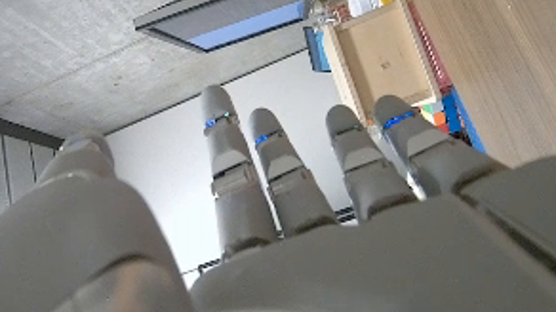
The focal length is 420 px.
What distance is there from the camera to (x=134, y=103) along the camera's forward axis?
2281mm

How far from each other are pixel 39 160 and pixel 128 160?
527 mm

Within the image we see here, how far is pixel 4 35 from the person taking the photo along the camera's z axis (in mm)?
1360

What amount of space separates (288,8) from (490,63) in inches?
31.03

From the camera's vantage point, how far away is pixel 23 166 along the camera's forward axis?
1942 mm

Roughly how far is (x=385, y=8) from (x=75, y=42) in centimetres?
137.4

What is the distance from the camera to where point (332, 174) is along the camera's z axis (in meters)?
2.316

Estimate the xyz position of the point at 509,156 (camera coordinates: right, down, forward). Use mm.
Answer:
(218, -2, 457)

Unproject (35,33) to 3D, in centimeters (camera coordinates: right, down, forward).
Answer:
(-90.5, -42.0, 141.6)

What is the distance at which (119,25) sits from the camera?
61.91 inches

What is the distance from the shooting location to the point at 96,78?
1.875 metres

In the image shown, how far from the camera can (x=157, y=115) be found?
99.08 inches

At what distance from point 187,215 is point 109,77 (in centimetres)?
84.2

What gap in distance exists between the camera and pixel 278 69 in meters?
2.480

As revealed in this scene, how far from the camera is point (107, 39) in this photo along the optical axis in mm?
1627

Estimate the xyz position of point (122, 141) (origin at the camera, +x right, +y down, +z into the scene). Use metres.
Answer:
(-0.970, -0.081, 2.497)
